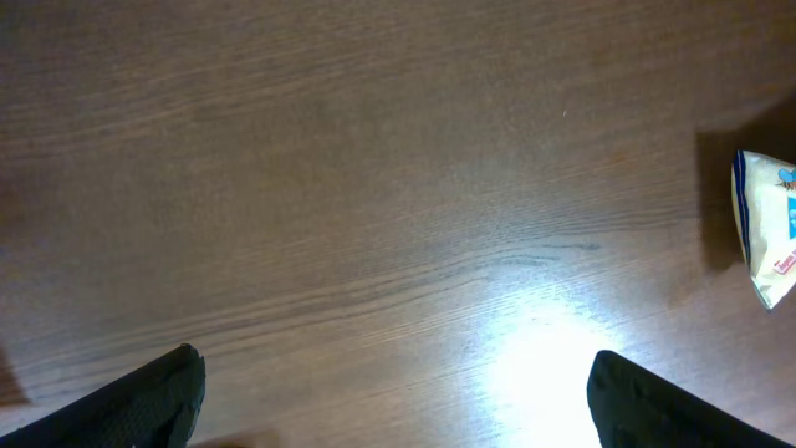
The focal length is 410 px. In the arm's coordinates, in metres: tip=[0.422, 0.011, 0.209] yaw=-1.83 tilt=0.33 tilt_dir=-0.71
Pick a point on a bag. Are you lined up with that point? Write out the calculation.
Bag: pixel (764, 176)
Where the gripper would land: (353, 231)
Gap right in the image ≈ 0.314 m
Gap up in the image ≈ 0.043 m
Image right, in the arm's axes = (cos(yaw), sin(yaw)) = (cos(-1.83), sin(-1.83)) = (-0.256, -0.967)
Image up, in the arm's axes = (-sin(yaw), cos(yaw)) = (0.967, -0.256)
Move = gap right × image right + gap up × image up = 0.314 × (-0.256, -0.967) + 0.043 × (0.967, -0.256) = (-0.039, -0.315) m
Goal = tip + move = (0.422, 0.011) + (-0.039, -0.315) = (0.383, -0.304) m
Distance to move = √((-0.039)² + (-0.315)²) = 0.317 m
Lined up (within 0.02 m)? 0.317 ≥ 0.02, so no
